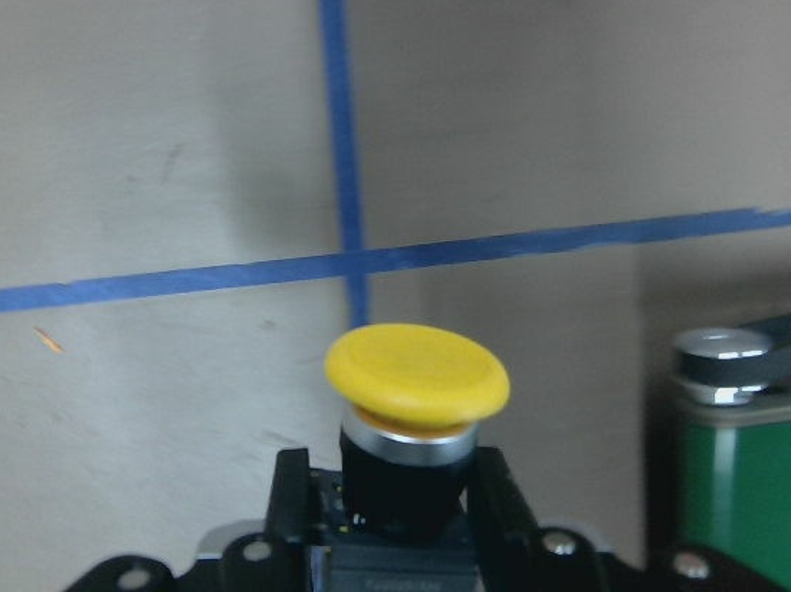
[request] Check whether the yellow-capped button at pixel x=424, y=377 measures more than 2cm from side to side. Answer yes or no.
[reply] Yes
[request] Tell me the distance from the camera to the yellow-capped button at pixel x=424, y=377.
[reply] 14.1cm
